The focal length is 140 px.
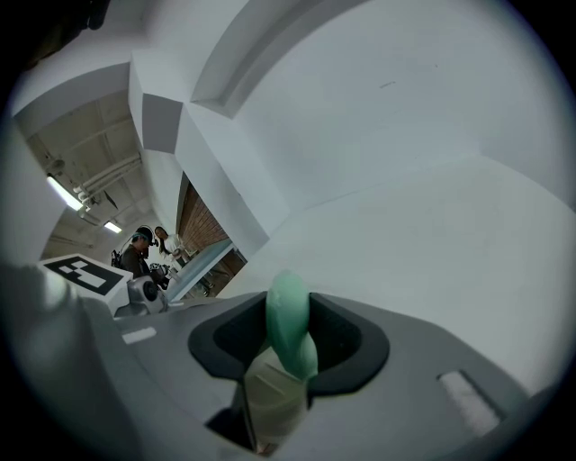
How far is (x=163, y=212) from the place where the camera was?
249.4 cm

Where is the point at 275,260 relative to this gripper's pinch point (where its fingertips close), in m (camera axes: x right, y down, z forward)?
(-0.032, 0.042, 0.270)

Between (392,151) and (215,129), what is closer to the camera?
(392,151)

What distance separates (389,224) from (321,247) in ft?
0.519

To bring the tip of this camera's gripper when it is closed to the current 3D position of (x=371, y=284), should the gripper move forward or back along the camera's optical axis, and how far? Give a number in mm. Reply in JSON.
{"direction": "forward", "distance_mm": 63}

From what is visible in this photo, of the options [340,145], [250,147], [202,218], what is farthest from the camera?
[202,218]

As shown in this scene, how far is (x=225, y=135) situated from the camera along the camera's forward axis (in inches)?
19.07

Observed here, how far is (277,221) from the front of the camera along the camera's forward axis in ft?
1.957

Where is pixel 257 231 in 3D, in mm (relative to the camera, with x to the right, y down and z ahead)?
(-137, 21, 581)

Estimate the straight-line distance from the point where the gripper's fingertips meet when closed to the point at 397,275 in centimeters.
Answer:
16.5

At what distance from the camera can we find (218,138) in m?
0.461

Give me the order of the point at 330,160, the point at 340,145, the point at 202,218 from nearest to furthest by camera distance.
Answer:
the point at 340,145, the point at 330,160, the point at 202,218

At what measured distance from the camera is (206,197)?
67.7 centimetres

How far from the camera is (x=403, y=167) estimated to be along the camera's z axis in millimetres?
334

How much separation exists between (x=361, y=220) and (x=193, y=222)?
85.47 inches

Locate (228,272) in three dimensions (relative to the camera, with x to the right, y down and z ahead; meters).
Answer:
(-1.009, 0.747, 2.070)

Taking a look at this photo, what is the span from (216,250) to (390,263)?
137.9cm

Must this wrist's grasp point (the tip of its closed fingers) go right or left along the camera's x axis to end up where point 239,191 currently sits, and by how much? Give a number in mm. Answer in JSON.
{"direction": "left", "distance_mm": 185}

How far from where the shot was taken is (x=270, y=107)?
16.70 inches

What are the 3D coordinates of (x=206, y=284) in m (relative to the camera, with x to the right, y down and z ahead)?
(-1.801, 1.261, 2.563)

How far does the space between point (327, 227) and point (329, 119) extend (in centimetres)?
35.3

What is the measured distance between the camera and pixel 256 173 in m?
0.566

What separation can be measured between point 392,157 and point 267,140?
0.475m

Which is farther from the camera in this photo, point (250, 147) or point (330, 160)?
point (250, 147)

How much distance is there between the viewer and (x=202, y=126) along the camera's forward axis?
0.418 metres

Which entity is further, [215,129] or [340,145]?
[215,129]

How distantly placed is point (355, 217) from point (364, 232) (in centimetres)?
7.8
